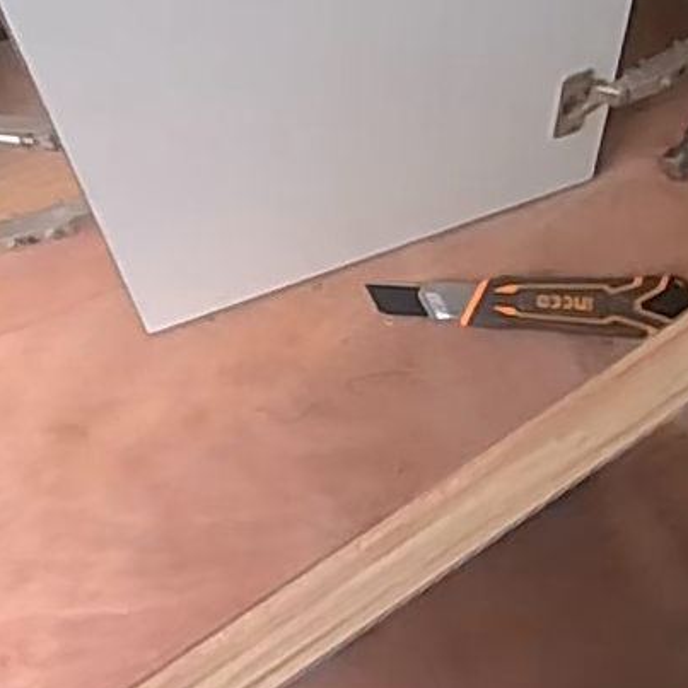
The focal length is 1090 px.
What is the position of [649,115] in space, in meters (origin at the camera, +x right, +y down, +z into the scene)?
(0.230, -0.173, 0.820)

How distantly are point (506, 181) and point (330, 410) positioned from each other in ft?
0.681

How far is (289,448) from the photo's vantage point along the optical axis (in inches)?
29.45

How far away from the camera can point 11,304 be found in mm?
767

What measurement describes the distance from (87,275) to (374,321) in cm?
20.6

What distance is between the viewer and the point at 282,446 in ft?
2.452

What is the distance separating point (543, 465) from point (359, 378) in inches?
18.72

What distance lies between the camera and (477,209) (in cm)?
78.9

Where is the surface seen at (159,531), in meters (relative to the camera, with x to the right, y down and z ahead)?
(-0.124, 0.125, 0.733)

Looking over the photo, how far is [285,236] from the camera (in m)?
0.777

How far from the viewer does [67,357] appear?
2.487 feet

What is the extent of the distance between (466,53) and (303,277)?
0.637 ft

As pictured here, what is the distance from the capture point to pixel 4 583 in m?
0.721

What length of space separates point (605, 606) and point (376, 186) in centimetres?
32.6

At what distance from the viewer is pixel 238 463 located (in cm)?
74.3

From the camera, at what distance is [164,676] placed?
0.891 ft

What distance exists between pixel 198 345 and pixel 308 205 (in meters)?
0.127

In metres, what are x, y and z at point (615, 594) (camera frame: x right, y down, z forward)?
(0.178, 0.164, 0.727)
